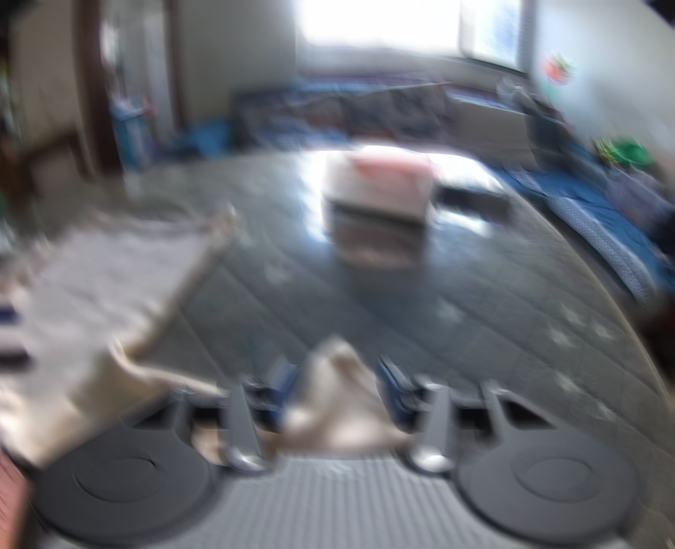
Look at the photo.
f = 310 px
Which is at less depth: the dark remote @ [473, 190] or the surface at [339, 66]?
The dark remote @ [473, 190].
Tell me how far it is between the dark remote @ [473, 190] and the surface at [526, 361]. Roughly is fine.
0.3 m.
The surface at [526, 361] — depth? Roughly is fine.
0.2 m.
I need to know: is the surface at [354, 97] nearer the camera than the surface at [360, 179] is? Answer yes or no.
No.
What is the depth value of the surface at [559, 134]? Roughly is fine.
1.7 m.
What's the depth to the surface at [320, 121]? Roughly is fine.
1.6 m.
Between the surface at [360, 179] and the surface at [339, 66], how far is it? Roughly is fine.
2.4 m.
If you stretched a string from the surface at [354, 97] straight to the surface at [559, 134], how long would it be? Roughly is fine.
1.6 m.
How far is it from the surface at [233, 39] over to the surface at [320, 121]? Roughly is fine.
0.8 m.
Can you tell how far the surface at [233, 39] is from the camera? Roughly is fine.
1.4 m.
